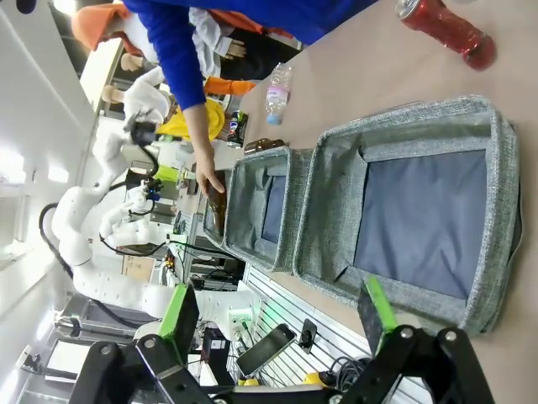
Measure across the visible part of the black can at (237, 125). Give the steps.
Physical span ~ 13.4 cm
Edge pixels: (234, 148), (240, 111)
Span in the image = sqrt((240 - 234)**2 + (148 - 111)**2) = 37 px
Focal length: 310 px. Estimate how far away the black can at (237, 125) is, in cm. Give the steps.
Depth = focal length * physical span / span in the image = 310 * 13.4 / 37 = 112.3 cm
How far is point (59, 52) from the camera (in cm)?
254.8
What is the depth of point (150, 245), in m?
2.47
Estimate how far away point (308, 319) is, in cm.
74.7
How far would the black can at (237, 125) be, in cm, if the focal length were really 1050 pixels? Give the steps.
Depth = focal length * physical span / span in the image = 1050 * 13.4 / 37 = 380.3 cm
